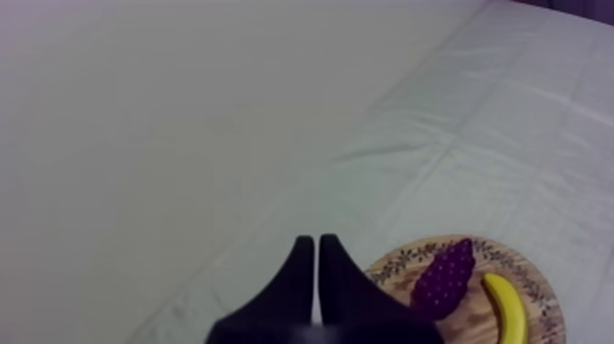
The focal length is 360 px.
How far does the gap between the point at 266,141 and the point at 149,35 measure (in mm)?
275

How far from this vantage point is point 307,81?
2.104 feet

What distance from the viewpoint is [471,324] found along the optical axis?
1.341 ft

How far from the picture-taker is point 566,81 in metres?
0.643

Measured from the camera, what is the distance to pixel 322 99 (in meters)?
0.676

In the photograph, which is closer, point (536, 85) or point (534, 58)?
point (536, 85)

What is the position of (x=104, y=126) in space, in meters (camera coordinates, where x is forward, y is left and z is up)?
(0.444, 0.290, 0.069)

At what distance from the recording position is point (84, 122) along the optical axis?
16.69 inches

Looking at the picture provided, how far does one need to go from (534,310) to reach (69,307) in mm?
708

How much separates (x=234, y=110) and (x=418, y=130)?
365 millimetres

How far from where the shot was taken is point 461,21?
919mm

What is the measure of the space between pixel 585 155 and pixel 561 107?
0.146 meters

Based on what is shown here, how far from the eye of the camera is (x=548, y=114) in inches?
23.57

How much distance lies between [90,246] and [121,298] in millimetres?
117

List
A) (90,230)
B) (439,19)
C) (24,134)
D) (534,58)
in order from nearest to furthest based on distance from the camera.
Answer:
(24,134)
(90,230)
(534,58)
(439,19)

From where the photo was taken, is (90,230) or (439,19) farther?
(439,19)

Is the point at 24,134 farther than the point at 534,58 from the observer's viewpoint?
No

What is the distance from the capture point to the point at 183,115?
0.517m

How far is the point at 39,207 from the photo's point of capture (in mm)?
405

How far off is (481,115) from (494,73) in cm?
16.8

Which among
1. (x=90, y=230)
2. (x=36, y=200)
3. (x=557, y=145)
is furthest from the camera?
(x=557, y=145)

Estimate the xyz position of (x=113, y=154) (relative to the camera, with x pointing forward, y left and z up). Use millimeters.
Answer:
(464, 284, 30)

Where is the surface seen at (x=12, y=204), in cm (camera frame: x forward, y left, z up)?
(37.6, 42.3, -4.3)
